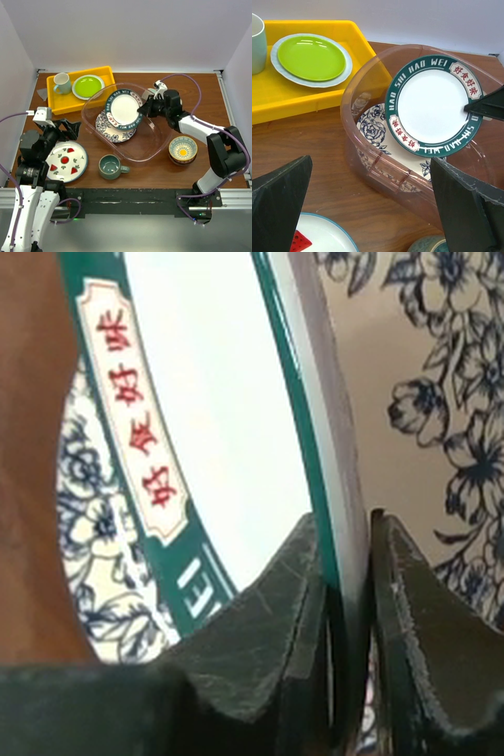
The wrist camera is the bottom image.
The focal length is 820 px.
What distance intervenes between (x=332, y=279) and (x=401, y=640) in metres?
0.219

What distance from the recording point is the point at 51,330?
424 mm

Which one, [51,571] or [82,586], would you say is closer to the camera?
[82,586]

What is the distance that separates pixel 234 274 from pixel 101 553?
0.569 feet

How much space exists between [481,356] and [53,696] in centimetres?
22.6

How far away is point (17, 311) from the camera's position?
44.5 cm

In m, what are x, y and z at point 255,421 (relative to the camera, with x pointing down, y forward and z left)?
(-0.020, 0.201, -0.001)

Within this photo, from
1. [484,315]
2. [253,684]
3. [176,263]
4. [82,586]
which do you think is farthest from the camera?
[82,586]

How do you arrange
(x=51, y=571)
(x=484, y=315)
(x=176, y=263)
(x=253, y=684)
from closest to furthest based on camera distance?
(x=253, y=684) < (x=176, y=263) < (x=484, y=315) < (x=51, y=571)

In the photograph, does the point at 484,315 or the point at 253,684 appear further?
the point at 484,315

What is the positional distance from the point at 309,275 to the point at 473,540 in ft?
0.510

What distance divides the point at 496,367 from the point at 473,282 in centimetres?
2.9

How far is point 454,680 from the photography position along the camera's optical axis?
7.6 centimetres

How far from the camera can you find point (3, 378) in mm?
447

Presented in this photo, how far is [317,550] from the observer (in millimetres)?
122

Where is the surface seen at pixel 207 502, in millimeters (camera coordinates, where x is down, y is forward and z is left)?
(-1, 245, 13)

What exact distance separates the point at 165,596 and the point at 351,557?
15.8cm

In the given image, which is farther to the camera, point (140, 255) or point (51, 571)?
point (51, 571)

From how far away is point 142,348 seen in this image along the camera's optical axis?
0.253 m

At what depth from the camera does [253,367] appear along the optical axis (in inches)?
7.56

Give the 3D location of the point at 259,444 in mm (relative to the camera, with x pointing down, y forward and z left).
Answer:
(-15, 202, -2)

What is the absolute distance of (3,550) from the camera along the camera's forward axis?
1.411 ft

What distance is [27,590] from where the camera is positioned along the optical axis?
16.29 inches
